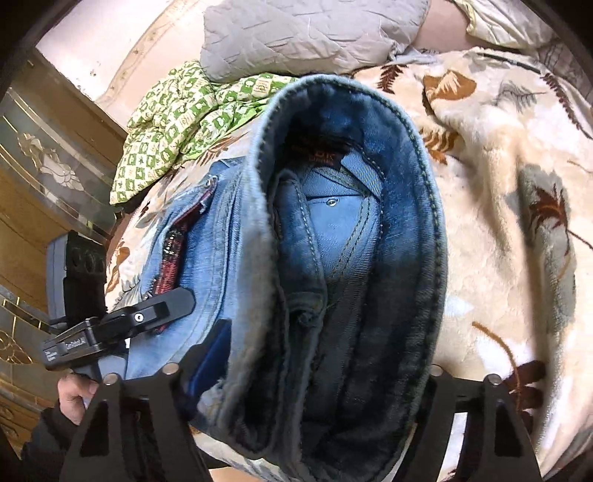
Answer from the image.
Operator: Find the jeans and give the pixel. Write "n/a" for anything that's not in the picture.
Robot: (352, 230)
